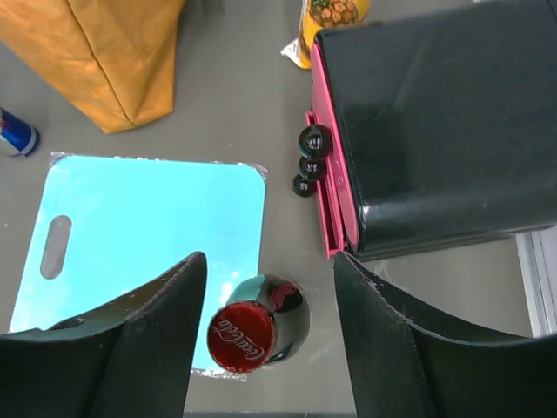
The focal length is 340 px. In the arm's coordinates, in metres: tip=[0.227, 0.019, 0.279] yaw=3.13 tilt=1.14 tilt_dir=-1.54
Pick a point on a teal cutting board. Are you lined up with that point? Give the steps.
Teal cutting board: at (140, 213)
Going straight down, the gripper lands at: (288, 288)
Gap right in the picture ≈ -0.193 m
Gap up in the picture ≈ 0.094 m
Picture right, in the arm's axes = (cos(yaw), sin(yaw)) = (cos(3.13), sin(3.13)) = (-1.000, 0.012)
Picture up, in the arm's axes = (-sin(yaw), cos(yaw)) = (-0.012, -1.000)
Move = gap right * picture right + gap up * picture up = -0.193 * (-1.000, 0.012) + 0.094 * (-0.012, -1.000) = (0.192, -0.096) m
Goal = tip + move = (0.227, 0.019) + (0.192, -0.096) = (0.419, -0.077) m
Distance to move = sqrt(0.192^2 + (-0.096)^2) = 0.215 m
Lined up (within 0.02 m)? 0.215 >= 0.02, so no
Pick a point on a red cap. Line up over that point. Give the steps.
Red cap: at (240, 334)
Going straight down, the gripper lands at: (288, 288)
Gap right in the picture ≈ -0.011 m
Gap up in the picture ≈ -0.031 m
Picture right, in the arm's axes = (cos(yaw), sin(yaw)) = (cos(3.13), sin(3.13)) = (-1.000, 0.012)
Picture up, in the arm's axes = (-sin(yaw), cos(yaw)) = (-0.012, -1.000)
Move = gap right * picture right + gap up * picture up = -0.011 * (-1.000, 0.012) + (-0.031) * (-0.012, -1.000) = (0.011, 0.031) m
Goal = tip + move = (0.227, 0.019) + (0.011, 0.031) = (0.238, 0.050) m
Distance to move = sqrt(0.011^2 + 0.031^2) = 0.033 m
Lined up already (within 0.02 m)? 0.033 >= 0.02, so no
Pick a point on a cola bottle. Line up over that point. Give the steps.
Cola bottle: at (259, 328)
Going straight down, the gripper lands at: (288, 288)
Gap right in the picture ≈ -0.003 m
Gap up in the picture ≈ -0.029 m
Picture right, in the arm's axes = (cos(yaw), sin(yaw)) = (cos(3.13), sin(3.13)) = (-1.000, 0.012)
Picture up, in the arm's axes = (-sin(yaw), cos(yaw)) = (-0.012, -1.000)
Move = gap right * picture right + gap up * picture up = -0.003 * (-1.000, 0.012) + (-0.029) * (-0.012, -1.000) = (0.003, 0.029) m
Goal = tip + move = (0.227, 0.019) + (0.003, 0.029) = (0.230, 0.048) m
Distance to move = sqrt(0.003^2 + 0.029^2) = 0.029 m
Lined up already (within 0.02 m)? 0.029 >= 0.02, so no
